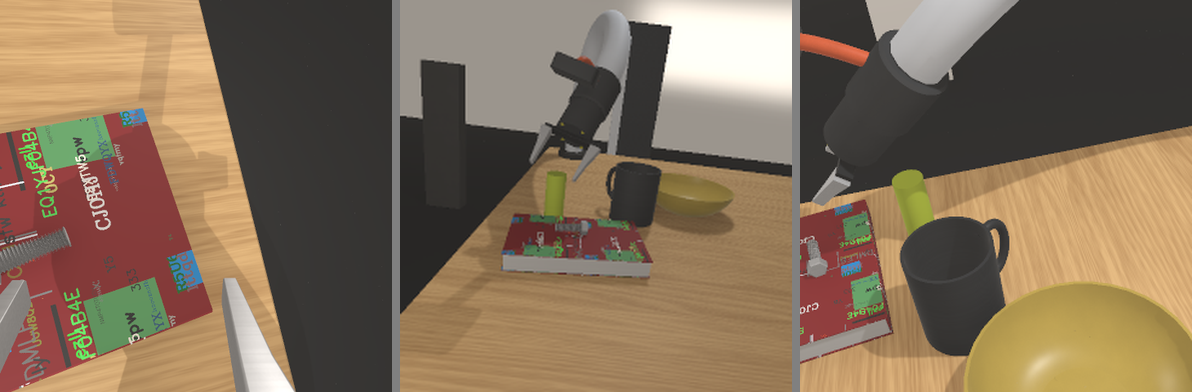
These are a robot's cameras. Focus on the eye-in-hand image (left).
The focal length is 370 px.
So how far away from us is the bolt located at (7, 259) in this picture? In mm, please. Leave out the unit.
181

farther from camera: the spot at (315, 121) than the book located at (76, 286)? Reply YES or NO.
YES

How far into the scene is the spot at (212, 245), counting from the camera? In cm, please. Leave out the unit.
25.7

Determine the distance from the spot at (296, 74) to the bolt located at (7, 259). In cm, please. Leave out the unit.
120.7

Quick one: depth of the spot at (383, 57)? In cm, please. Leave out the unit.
137.4

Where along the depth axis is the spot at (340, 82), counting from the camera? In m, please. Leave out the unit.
1.275

